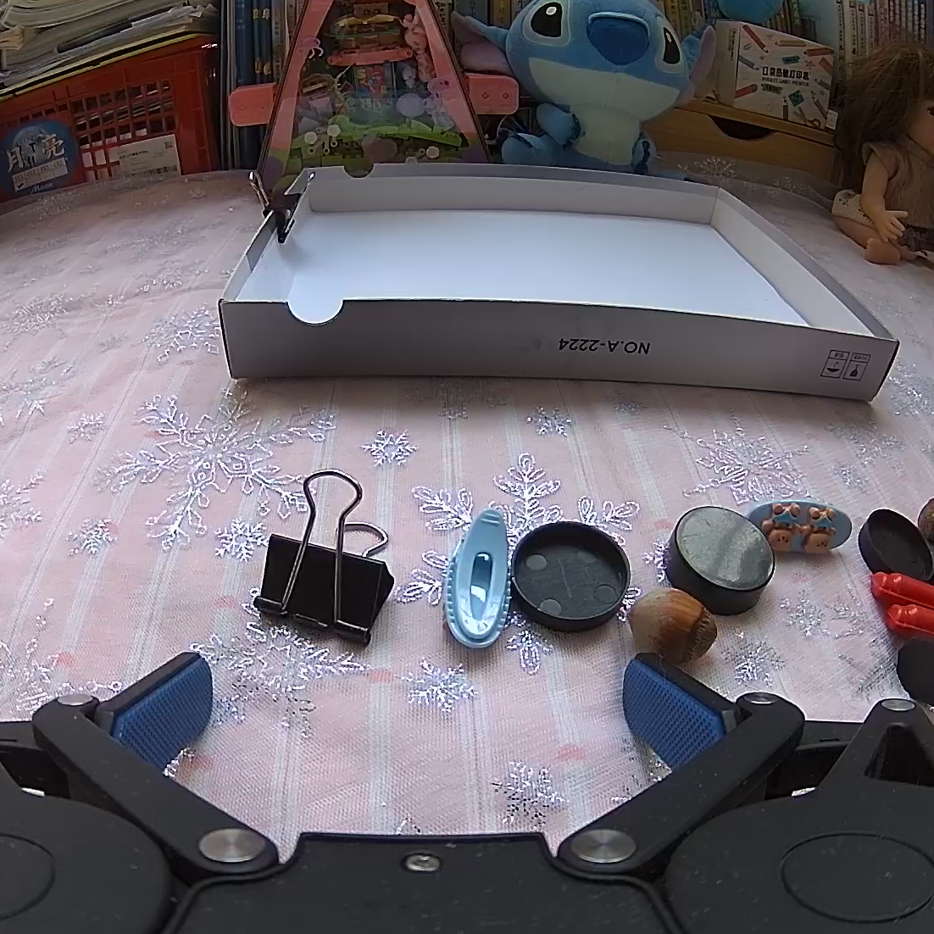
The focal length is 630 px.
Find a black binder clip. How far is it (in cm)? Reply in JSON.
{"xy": [314, 585], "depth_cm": 16.3}
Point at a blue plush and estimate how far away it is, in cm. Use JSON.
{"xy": [597, 53], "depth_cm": 36.3}
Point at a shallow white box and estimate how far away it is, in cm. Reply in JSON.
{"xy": [427, 268], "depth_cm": 32.3}
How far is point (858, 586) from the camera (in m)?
0.172
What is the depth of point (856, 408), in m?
0.247
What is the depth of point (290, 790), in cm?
13.2
